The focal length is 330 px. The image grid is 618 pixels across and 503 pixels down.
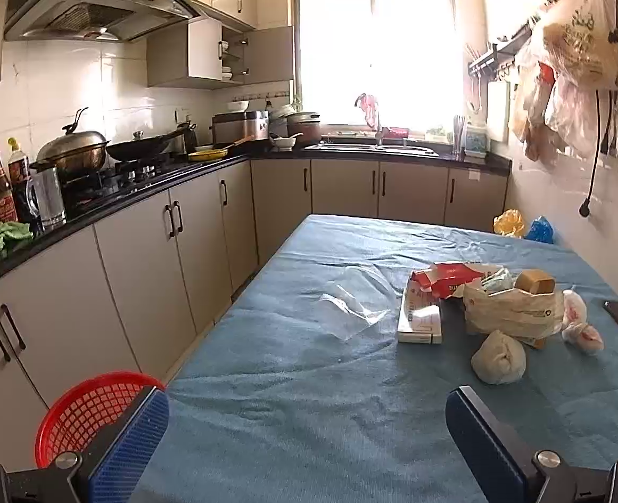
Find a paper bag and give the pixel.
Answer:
(512, 307)

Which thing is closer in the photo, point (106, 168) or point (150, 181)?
point (150, 181)

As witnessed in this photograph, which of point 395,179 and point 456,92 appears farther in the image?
point 456,92

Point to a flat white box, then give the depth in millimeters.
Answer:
(419, 316), 368 millimeters

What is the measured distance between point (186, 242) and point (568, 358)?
1.299 meters

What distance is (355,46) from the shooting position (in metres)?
1.942

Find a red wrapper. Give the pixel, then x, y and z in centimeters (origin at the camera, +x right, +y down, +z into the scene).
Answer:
(448,275), at (16.2, 2.4, 35.4)

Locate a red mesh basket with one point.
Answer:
(84,413)

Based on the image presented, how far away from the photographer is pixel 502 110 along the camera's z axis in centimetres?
146.0

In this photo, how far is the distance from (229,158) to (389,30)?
1444 mm

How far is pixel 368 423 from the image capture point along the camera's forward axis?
0.245 m

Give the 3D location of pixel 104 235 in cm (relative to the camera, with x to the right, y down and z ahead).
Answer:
(-60.8, -6.6, 84.3)

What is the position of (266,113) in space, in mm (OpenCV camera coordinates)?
(-247, -820, 1809)

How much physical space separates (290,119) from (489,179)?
1.240 m

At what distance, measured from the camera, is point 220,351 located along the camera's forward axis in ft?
1.085

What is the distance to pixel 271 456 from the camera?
21.4cm

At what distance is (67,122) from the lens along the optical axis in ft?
3.547

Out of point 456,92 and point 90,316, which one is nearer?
point 90,316

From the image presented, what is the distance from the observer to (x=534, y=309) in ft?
0.877

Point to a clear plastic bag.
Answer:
(353, 301)

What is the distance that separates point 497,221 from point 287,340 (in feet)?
3.321

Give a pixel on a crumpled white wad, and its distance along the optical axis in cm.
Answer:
(497, 357), 26.3 cm

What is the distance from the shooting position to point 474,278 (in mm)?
351
